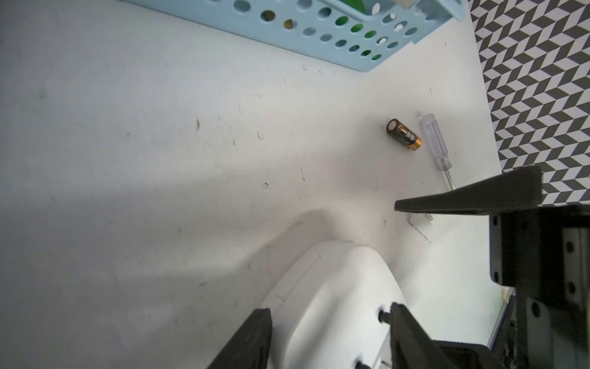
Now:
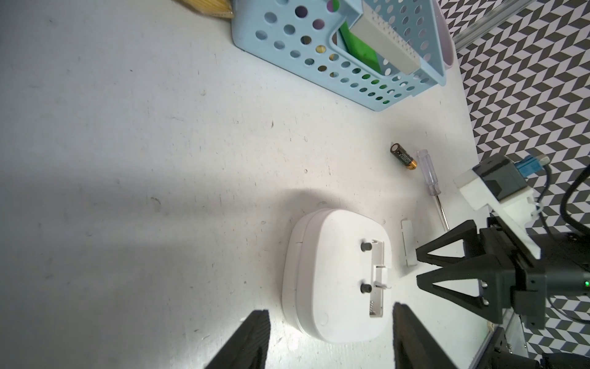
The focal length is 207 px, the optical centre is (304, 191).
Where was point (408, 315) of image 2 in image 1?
on the gripper
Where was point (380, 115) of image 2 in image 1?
[369, 78]
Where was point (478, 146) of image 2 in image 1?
[488, 93]
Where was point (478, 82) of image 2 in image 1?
[488, 10]
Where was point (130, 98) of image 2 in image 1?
out of view
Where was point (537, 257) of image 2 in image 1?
out of view
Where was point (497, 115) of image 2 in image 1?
[513, 52]
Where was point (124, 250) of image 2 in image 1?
out of view
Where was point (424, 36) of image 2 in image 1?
out of view
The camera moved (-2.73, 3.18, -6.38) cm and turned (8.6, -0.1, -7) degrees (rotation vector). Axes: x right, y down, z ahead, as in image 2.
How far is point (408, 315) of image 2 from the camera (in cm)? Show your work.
In image 1: it moves with the camera, so can't triangulate
Estimated depth ≈ 8.2 cm
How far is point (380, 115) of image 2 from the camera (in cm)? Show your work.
In image 1: (369, 78)
Lens distortion: small, but non-square pixels can throw off triangulation
Estimated depth ≈ 30.1 cm
